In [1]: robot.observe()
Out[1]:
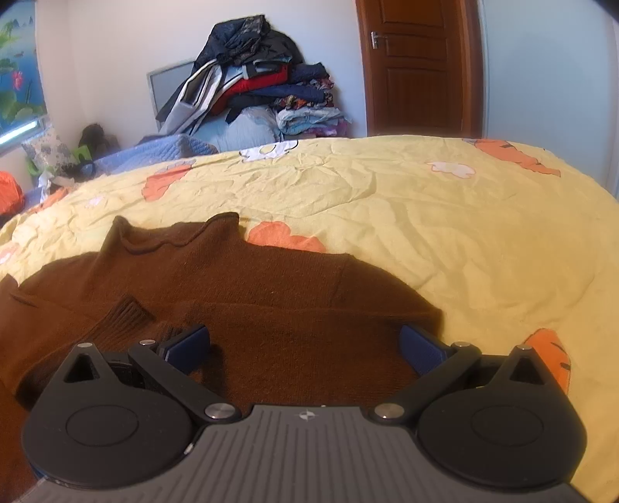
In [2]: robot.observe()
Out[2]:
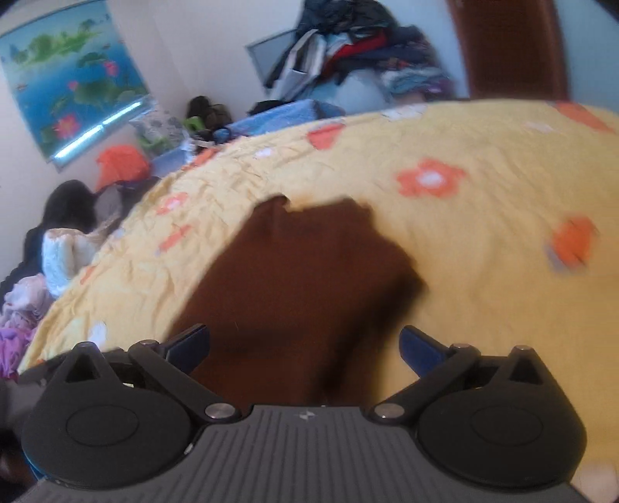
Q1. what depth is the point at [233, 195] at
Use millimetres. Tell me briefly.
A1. Roughly 527 mm from the viewpoint.

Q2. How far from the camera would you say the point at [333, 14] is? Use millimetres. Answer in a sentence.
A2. It's 1378 mm away.

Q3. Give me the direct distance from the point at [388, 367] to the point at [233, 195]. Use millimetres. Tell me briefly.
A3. 435 mm or so.

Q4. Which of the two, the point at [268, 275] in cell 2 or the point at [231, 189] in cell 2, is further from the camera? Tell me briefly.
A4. the point at [231, 189] in cell 2

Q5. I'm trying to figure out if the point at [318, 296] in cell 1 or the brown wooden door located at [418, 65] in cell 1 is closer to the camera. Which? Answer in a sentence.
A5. It looks like the point at [318, 296] in cell 1 is nearer.

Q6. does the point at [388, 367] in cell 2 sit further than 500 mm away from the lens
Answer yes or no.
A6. No.

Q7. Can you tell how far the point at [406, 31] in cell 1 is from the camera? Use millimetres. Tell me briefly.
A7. About 1562 mm from the camera.

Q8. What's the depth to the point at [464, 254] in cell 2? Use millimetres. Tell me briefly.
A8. About 242 mm.

